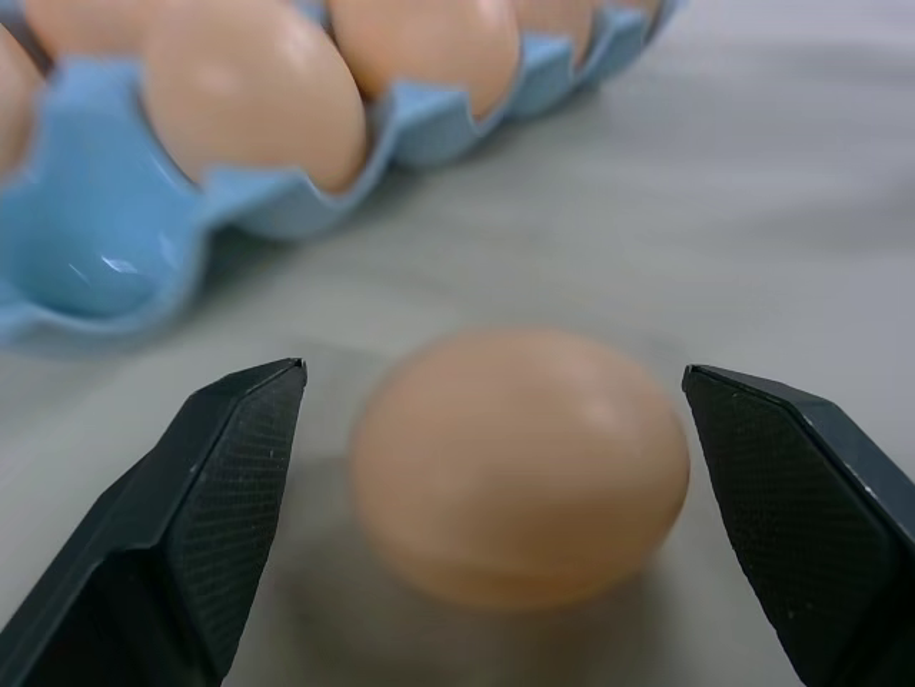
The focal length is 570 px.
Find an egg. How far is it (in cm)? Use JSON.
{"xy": [519, 457], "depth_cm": 7.6}
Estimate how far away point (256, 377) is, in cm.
8.4
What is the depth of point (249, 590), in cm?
7.3
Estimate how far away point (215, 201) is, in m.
0.104
